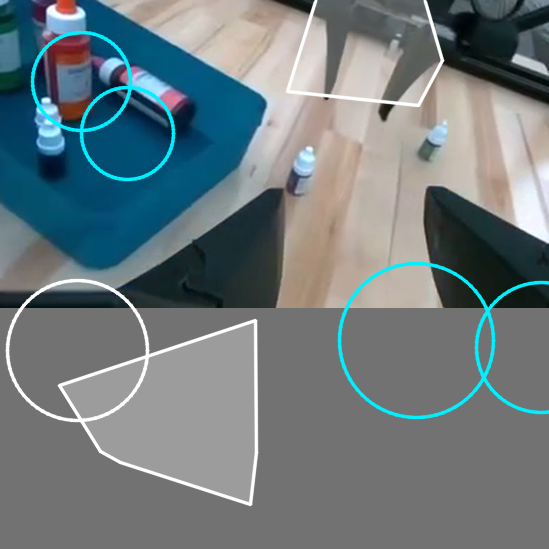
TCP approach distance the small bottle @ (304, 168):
25.9 centimetres
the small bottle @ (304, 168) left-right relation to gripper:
left
